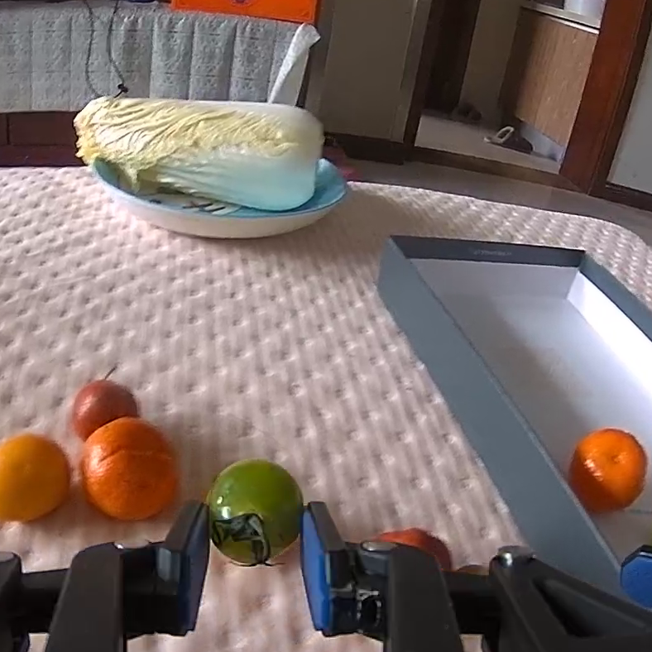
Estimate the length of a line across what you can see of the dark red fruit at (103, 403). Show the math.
Actual size ~ 2.8 cm
Edges: (70, 419), (130, 391)
Apparent size = sqrt((130 - 70)**2 + (419 - 391)**2) = 66 px
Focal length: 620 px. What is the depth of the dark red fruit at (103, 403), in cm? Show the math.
Depth = focal length * actual size / apparent size = 620 * 2.8 / 66 = 26.3 cm
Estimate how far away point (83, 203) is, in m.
0.467
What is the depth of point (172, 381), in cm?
30.8
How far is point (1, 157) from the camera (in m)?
1.664
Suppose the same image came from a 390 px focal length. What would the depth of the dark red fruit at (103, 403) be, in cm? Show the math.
Depth = focal length * actual size / apparent size = 390 * 2.8 / 66 = 16.5 cm
